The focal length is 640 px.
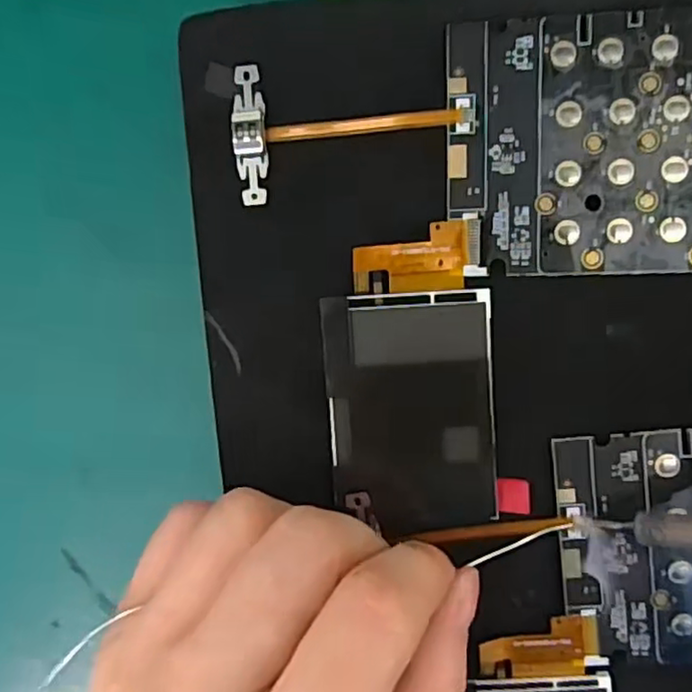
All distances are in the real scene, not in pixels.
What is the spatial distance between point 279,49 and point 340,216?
0.048 meters

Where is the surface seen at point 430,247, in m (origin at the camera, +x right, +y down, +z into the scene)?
(0.021, -0.025, 0.163)

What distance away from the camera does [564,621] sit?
6.70 inches

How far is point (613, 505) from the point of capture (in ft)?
0.542

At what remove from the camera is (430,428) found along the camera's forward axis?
0.556 feet

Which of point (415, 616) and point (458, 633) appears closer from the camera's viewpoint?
point (415, 616)

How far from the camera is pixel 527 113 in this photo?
0.158m

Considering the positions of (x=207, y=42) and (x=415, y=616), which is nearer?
(x=415, y=616)

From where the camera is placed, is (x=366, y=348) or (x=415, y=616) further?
(x=366, y=348)

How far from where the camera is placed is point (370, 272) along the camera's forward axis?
0.163 m

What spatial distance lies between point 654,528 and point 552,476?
26mm

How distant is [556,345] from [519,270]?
2.2 centimetres

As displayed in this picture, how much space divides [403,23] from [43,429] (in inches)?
16.88

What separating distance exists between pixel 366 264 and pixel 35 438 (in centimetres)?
41.4

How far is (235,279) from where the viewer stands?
6.77 inches

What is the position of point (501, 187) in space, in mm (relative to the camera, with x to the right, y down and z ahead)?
(39, -40, 160)

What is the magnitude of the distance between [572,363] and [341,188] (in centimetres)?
7.5

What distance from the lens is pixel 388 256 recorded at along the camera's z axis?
16.3 centimetres

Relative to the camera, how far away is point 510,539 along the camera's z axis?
6.52 inches

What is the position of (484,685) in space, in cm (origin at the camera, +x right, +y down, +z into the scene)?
(3.8, 9.2, 17.5)

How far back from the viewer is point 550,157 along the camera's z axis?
0.519 feet
